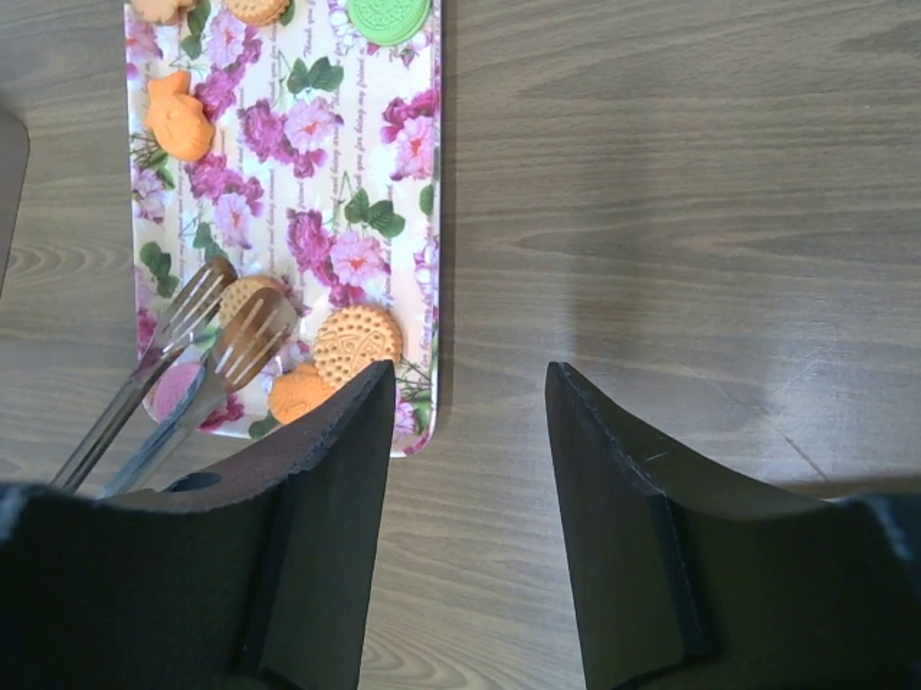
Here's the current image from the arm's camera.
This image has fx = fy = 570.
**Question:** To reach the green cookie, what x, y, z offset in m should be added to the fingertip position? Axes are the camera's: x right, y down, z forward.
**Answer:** -0.038, -0.184, 0.134

